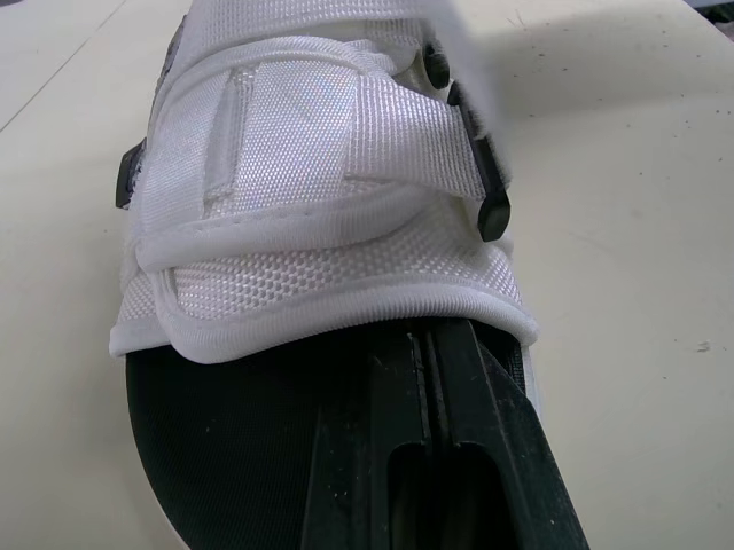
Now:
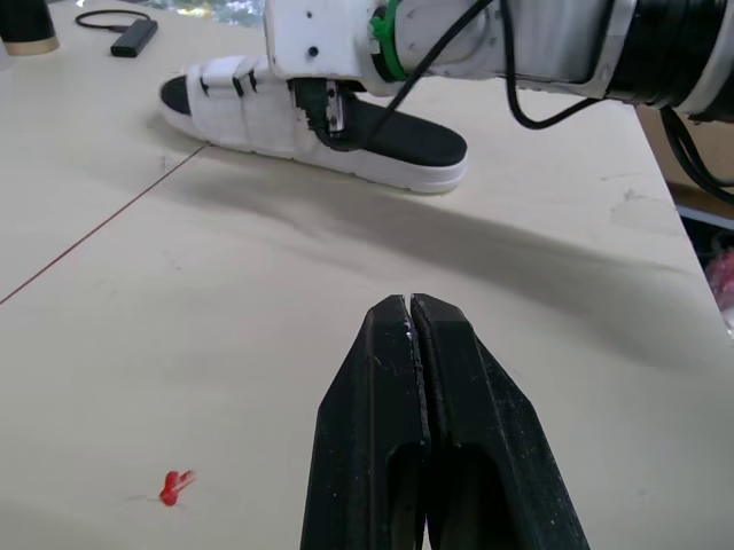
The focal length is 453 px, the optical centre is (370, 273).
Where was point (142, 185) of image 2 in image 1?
out of view
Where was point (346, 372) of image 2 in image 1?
on the gripper
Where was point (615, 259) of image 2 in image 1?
[552, 22]
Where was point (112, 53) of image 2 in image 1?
out of view
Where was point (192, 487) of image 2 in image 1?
out of view
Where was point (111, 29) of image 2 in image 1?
out of view
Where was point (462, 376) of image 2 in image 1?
on the gripper
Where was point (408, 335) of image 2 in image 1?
on the gripper
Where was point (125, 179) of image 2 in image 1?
out of view
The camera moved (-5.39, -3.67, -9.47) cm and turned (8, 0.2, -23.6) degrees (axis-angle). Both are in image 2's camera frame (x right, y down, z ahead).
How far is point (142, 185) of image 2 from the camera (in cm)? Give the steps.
In image 1: out of view, so can't triangulate
Depth ~ 32.7 cm
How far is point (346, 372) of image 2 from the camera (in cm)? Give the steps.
In image 1: it moves with the camera, so can't triangulate
Depth ~ 7.5 cm
